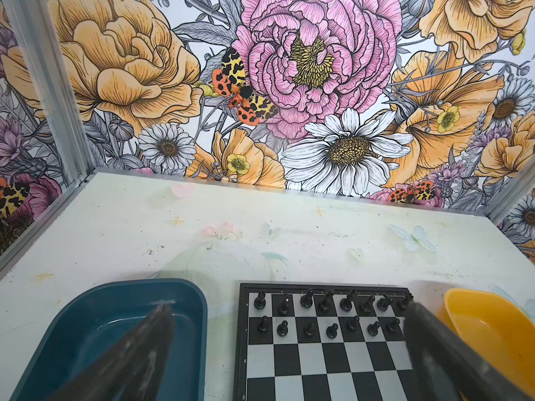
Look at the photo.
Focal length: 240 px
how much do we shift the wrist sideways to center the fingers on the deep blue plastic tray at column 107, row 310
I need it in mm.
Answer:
241 mm to the left
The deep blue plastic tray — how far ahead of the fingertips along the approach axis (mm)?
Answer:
154 mm
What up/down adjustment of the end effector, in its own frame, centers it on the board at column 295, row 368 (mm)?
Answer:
263 mm down
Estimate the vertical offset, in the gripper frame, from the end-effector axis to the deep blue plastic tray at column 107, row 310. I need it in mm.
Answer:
197 mm down
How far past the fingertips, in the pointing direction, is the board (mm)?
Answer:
120 mm
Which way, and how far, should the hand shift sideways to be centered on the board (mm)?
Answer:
9 mm to the right
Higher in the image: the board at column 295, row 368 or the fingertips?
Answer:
the fingertips
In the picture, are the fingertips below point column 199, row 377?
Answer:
no
